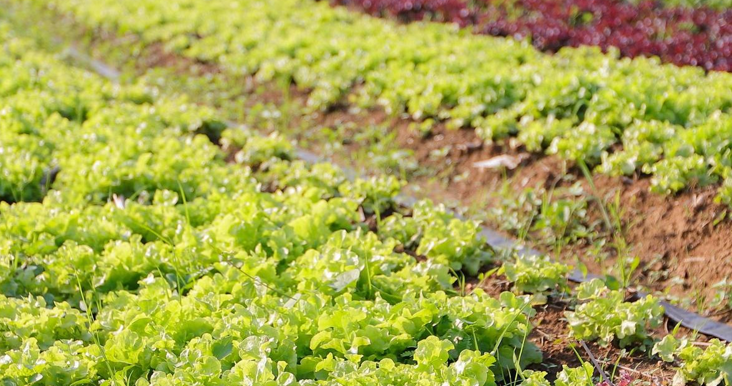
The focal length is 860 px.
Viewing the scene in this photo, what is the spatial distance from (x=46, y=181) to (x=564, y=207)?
2.87 m

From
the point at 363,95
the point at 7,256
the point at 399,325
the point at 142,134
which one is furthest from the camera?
the point at 363,95

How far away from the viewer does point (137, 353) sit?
2887mm

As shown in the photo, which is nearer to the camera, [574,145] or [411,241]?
[411,241]

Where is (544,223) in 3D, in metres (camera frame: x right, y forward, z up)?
(0.95, 4.55, -0.16)

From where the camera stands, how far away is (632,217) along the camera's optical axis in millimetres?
4552

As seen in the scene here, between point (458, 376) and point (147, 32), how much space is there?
7434 mm

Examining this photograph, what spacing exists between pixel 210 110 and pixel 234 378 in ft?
12.4

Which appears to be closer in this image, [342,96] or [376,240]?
[376,240]

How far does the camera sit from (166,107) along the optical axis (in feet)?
20.0

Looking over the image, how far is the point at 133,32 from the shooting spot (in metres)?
9.57

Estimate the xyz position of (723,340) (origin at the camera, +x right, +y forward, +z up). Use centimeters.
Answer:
(144, 346, -60)

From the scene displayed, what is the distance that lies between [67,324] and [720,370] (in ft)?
7.76

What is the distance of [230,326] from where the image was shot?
2957mm

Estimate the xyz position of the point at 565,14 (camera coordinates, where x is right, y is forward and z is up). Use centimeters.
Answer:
(211, 913, 188)

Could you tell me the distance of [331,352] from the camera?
9.56 ft

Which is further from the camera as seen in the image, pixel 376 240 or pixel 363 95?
pixel 363 95

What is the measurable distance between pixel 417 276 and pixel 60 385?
143cm

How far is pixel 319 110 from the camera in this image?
6.79 meters

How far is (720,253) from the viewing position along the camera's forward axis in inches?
159

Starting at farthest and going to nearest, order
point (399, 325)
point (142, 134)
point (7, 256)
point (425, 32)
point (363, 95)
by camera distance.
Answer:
point (425, 32) > point (363, 95) > point (142, 134) > point (7, 256) > point (399, 325)

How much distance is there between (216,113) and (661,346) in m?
4.13

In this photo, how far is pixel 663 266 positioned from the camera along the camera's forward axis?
163 inches
